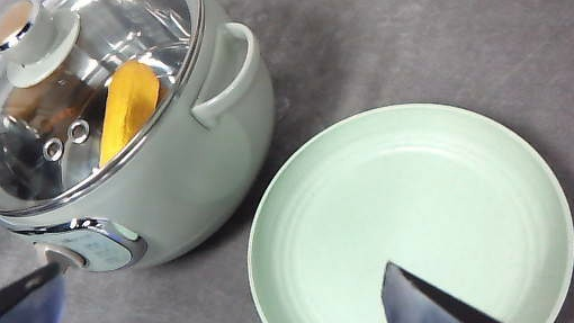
Counting pixel columns from the left edge, does the lid located at (128, 9) come before the middle column?
Yes.

Hit the lid located at (128, 9) from its right side, as seen in the image: would it move toward the picture's middle?
No.

